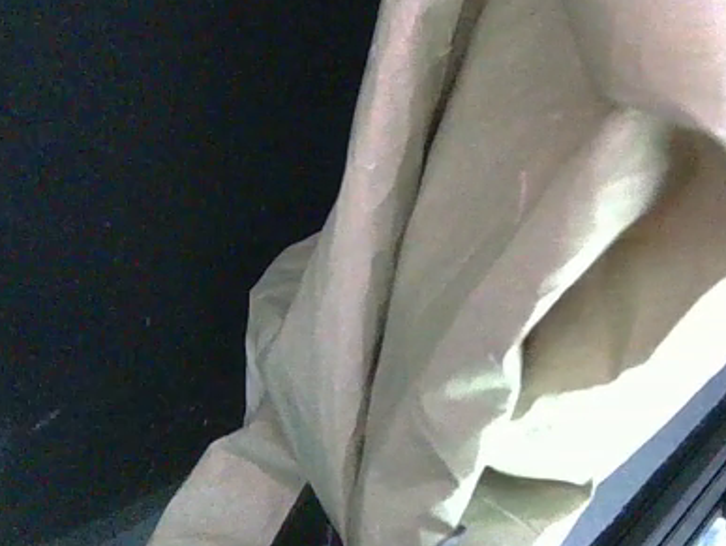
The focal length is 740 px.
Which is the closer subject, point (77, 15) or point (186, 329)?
point (77, 15)

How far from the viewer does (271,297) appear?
106mm

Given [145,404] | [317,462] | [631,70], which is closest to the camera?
[631,70]

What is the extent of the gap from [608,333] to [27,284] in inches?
2.83

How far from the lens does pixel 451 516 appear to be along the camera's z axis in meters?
0.07

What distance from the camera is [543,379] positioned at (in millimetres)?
68

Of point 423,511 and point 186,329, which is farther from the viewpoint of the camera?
point 186,329

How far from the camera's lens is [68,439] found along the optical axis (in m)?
0.11

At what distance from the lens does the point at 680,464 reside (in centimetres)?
35.5

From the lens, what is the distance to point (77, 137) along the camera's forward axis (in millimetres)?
93

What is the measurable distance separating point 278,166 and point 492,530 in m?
0.07

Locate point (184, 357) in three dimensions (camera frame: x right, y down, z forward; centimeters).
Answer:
(-2.8, 1.3, 11.7)

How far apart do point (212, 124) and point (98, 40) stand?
0.02m

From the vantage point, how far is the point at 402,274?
2.88 inches

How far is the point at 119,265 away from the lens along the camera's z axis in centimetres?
10.4

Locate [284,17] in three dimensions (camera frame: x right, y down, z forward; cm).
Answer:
(-1.2, -3.8, 11.0)

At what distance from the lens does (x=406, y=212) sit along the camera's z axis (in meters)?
0.07

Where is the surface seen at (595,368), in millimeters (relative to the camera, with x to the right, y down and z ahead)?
(21, 8, 66)

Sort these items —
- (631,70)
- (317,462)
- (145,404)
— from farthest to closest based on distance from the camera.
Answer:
(145,404), (317,462), (631,70)

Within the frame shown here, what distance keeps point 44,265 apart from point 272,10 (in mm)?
49

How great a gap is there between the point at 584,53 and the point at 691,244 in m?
0.02

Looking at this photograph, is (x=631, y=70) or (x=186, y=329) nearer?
(x=631, y=70)
